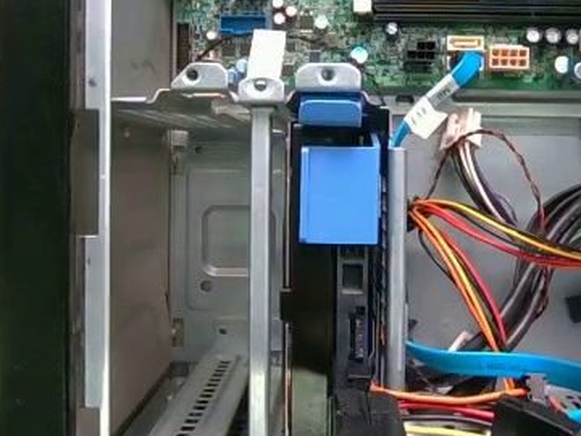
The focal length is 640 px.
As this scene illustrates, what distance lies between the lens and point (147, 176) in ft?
0.953

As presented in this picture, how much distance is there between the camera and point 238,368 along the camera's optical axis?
1.009ft

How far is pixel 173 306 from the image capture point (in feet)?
1.110

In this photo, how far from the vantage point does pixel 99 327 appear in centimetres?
17.0

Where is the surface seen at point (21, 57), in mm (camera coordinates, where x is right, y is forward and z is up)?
(-67, 159, 40)

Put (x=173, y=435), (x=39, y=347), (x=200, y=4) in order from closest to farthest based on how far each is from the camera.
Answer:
(x=39, y=347), (x=173, y=435), (x=200, y=4)

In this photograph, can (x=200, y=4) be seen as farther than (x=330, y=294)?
Yes

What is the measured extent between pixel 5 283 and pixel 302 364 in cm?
8.0

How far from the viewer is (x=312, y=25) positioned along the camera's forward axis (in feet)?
1.010

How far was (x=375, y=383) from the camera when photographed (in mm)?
182

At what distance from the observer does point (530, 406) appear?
5.02 inches

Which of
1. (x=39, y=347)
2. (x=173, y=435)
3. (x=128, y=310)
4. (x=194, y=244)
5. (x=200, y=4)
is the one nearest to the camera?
(x=39, y=347)

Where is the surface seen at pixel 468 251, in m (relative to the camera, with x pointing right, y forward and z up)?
(0.090, 0.321, -0.017)

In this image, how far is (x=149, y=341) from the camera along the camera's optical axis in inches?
11.17

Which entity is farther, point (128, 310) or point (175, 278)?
point (175, 278)

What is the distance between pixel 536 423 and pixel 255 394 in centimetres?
8.3

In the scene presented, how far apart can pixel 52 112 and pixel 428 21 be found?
20.3cm

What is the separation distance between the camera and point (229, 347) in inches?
13.32

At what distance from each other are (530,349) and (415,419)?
0.181 m

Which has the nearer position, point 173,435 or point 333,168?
point 333,168

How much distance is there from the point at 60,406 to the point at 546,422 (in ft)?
0.378

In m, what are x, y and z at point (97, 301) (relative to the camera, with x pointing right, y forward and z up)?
(-0.050, 0.170, -0.021)
